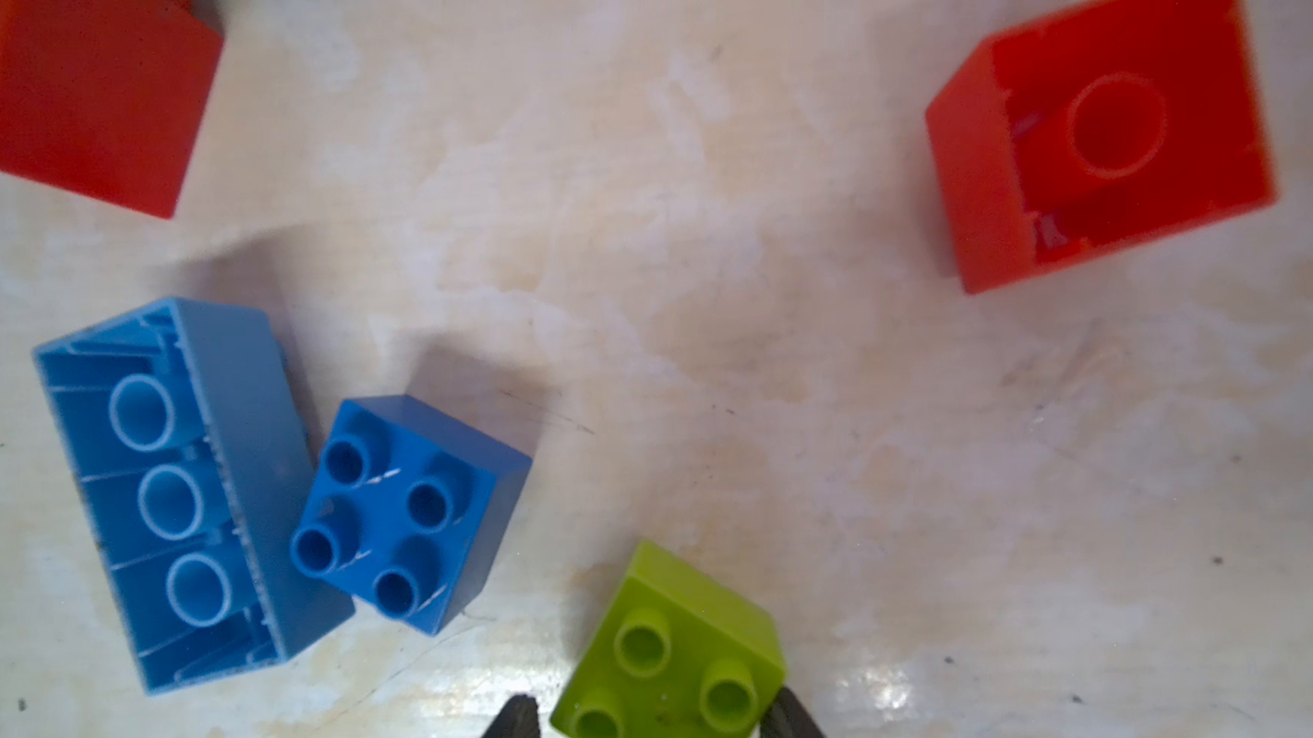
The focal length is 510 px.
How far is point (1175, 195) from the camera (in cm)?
7.1
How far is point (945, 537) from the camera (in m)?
0.10
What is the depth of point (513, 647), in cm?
11.3
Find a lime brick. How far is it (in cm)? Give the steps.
Position in the image: (680, 675)
Edges: (595, 635), (751, 730)
Size in pixels = √((751 - 595)² + (730 - 635)²) = 183 px
Actual size ≈ 3.0 cm
Distance from the camera = focal length · actual size / size in pixels = 510 · 3.0 / 183 = 8.4 cm
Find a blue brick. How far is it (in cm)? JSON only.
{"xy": [183, 437], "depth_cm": 9.8}
